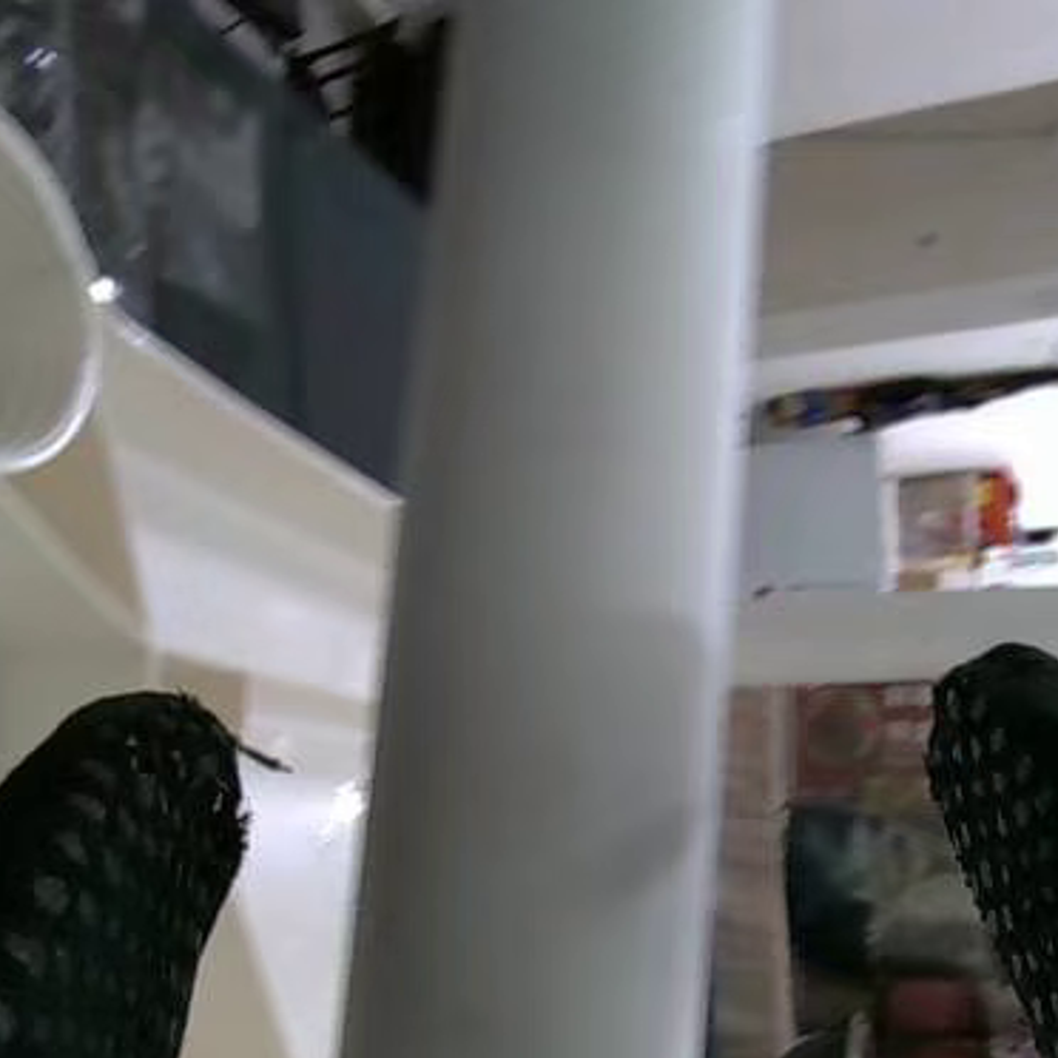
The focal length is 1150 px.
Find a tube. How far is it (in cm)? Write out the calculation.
Position in the image: (561, 715)
Edge pixels: (384, 670), (727, 697)
Span in pixels = √((727 − 384)² + (697 − 670)²) = 344 px
True span ≈ 2.6 cm
Distance = focal length × true span / span in pixels = 1150 × 2.6 / 344 = 8.7 cm
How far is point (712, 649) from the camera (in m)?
0.084
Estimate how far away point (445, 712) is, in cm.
8.3
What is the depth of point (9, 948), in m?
0.064
